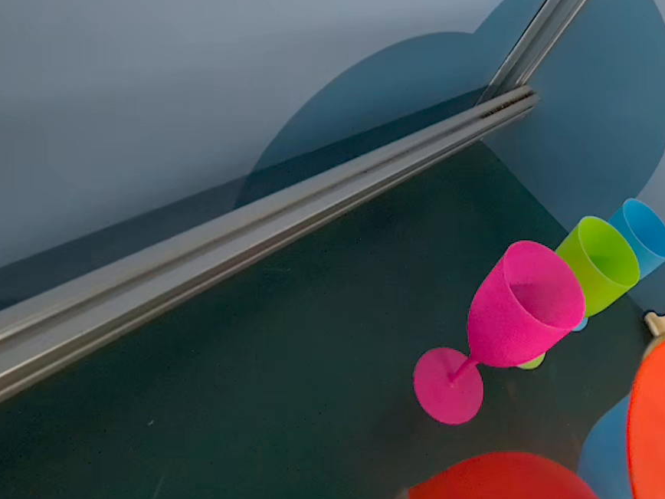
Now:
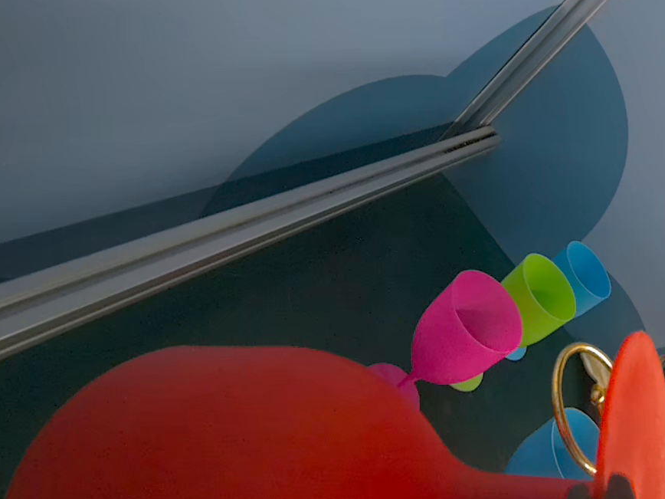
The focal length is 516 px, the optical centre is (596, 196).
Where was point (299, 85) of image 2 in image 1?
[310, 51]
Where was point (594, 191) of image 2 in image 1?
[644, 143]
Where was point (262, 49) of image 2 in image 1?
[255, 7]
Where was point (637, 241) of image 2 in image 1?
out of view
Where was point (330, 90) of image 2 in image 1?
[347, 55]
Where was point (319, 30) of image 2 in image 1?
out of view
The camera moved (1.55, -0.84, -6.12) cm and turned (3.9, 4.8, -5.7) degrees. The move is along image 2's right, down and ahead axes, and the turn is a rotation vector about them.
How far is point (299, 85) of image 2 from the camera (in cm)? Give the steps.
Same point in image 1: (310, 51)
Lens distortion: small, but non-square pixels can throw off triangulation
Depth ≈ 41.4 cm
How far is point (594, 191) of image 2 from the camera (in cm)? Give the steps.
Same point in image 1: (644, 143)
Lens distortion: small
With the camera's turn undone = (644, 143) rotated by (-3.9, -4.8, 5.7) degrees = (604, 181)
Parallax in x = 604 - 594 = 10 px
Pixels from centre = 604 - 596 = 8 px
Depth = (focal length × move right - pixels from centre × move ahead) / parallax = (516 × 1.55 - 8 × (-6.12)) / 10 = (799.8 - (-48.96)) / 10 = 848.76 / 10 = 84.9 cm
